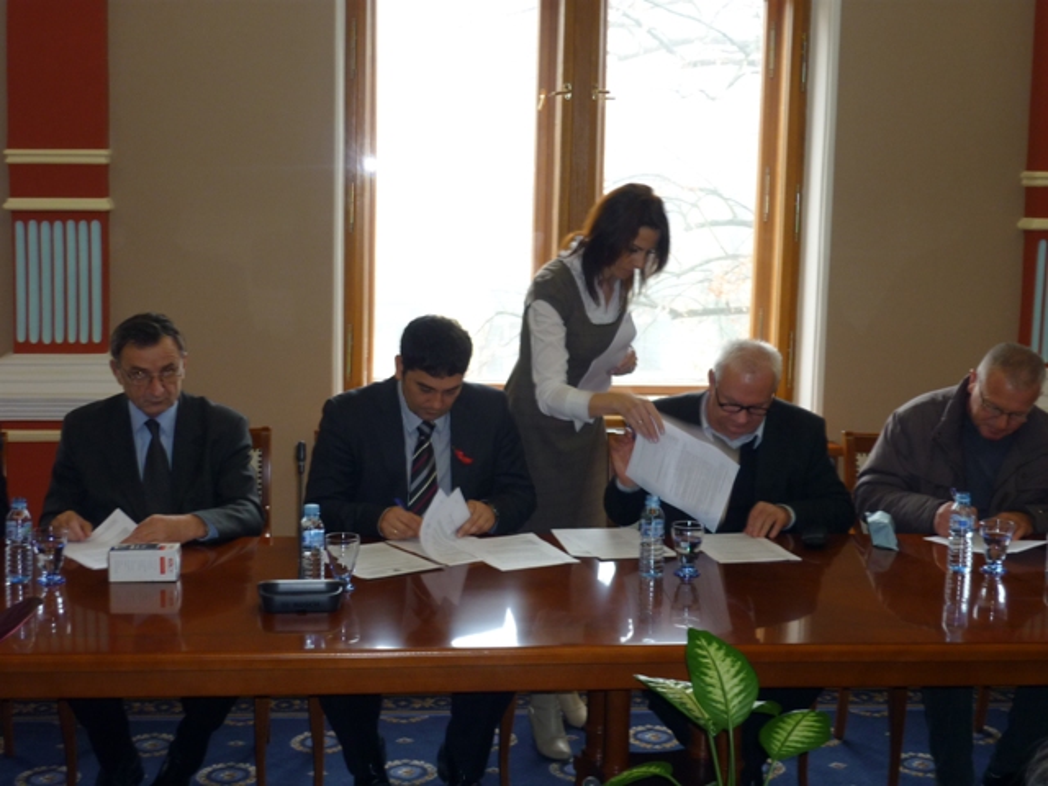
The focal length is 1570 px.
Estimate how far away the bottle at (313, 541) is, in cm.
357.5
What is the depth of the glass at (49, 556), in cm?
351.4
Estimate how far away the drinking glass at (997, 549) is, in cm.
382.4
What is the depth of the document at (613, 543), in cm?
405.0
